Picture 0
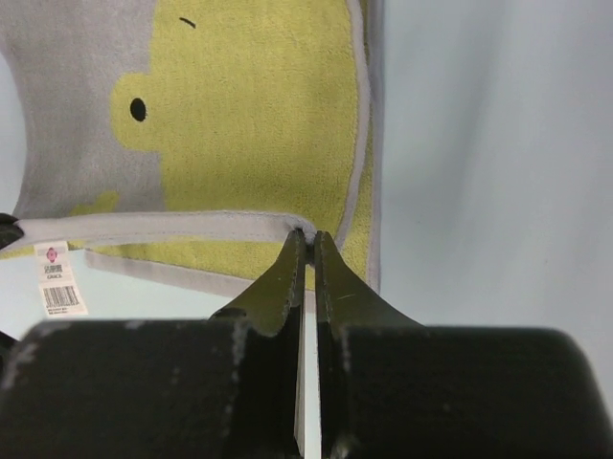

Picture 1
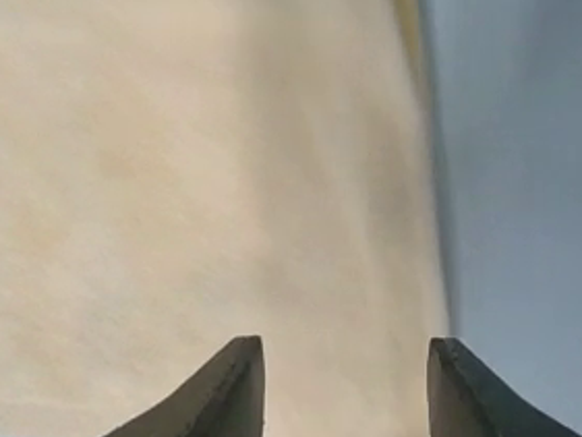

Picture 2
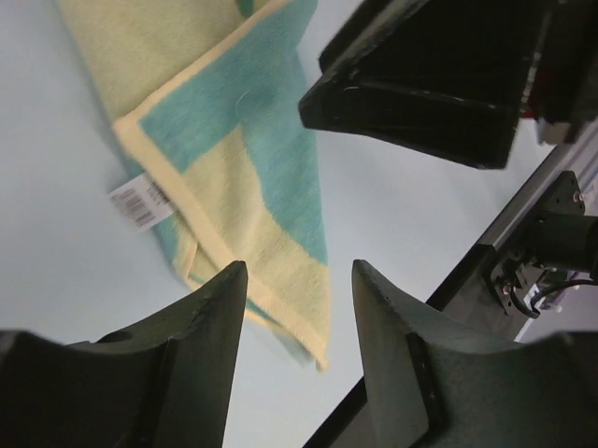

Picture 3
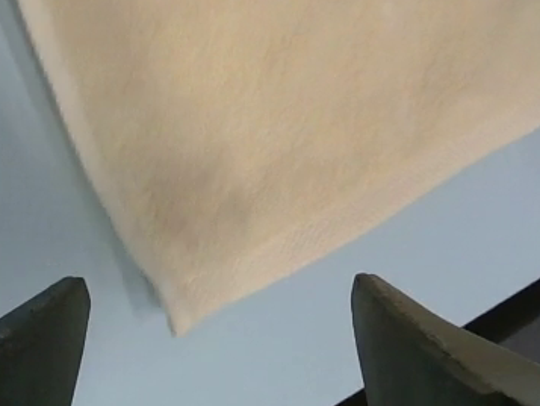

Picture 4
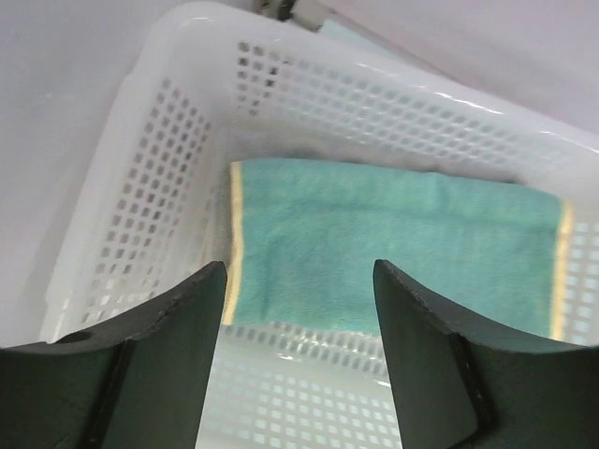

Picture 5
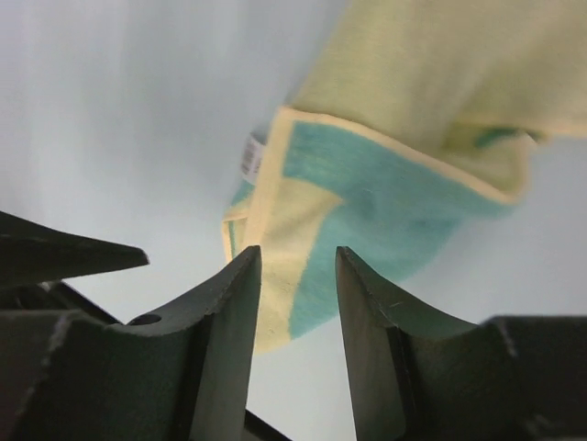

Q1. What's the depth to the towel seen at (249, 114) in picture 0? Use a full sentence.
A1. The distance between the lens and the towel seen at (249, 114) in picture 0 is 223 mm.

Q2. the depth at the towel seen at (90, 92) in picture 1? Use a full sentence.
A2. Seen from the camera, the towel seen at (90, 92) in picture 1 lies at a depth of 238 mm.

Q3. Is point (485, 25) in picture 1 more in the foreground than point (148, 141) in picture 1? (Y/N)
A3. Y

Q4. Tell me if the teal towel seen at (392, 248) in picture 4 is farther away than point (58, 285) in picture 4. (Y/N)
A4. Y

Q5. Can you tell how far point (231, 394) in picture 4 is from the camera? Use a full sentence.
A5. The camera's distance to point (231, 394) in picture 4 comes out to 274 mm.

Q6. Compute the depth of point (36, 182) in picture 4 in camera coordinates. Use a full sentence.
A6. The scene depth at point (36, 182) in picture 4 is 255 mm.

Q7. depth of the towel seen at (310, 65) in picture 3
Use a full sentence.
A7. The range from the camera to the towel seen at (310, 65) in picture 3 is 203 mm.

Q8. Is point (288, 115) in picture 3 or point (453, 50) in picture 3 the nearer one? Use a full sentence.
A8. Point (288, 115) in picture 3 and point (453, 50) in picture 3 differ in depth, and the closer of them is point (288, 115) in picture 3.

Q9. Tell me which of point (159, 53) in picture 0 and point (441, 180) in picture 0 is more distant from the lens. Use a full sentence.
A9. Of point (159, 53) in picture 0 and point (441, 180) in picture 0, the camera is farther from point (159, 53) in picture 0.

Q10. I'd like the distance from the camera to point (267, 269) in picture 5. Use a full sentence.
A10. The camera sees point (267, 269) in picture 5 at a depth of 281 mm.

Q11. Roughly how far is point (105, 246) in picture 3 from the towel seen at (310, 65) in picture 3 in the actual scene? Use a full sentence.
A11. The real-world distance between point (105, 246) in picture 3 and the towel seen at (310, 65) in picture 3 is approximately 90 mm.

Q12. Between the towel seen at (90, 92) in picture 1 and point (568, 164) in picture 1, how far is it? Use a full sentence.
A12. As the crow flies, point (568, 164) in picture 1 to the towel seen at (90, 92) in picture 1 is 135 mm.

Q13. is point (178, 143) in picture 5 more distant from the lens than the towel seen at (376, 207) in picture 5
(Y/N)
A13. Y

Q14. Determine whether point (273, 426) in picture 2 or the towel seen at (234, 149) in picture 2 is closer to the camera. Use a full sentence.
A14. The nearer to the camera, of point (273, 426) in picture 2 and the towel seen at (234, 149) in picture 2, is the towel seen at (234, 149) in picture 2.

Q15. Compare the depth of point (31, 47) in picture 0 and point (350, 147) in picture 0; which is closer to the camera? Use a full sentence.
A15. Between point (350, 147) in picture 0 and point (31, 47) in picture 0, the nearer to the camera turns out to be point (350, 147) in picture 0.

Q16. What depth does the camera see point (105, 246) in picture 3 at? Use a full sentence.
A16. Point (105, 246) in picture 3 lies at roughly 177 mm from the camera.

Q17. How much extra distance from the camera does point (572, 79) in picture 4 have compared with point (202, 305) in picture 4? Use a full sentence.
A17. With point (202, 305) in picture 4 set to zero depth, point (572, 79) in picture 4 sits at 204 mm.

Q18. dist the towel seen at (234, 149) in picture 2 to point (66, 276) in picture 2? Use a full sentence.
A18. The segment joining the towel seen at (234, 149) in picture 2 and point (66, 276) in picture 2 has a length of 128 mm.

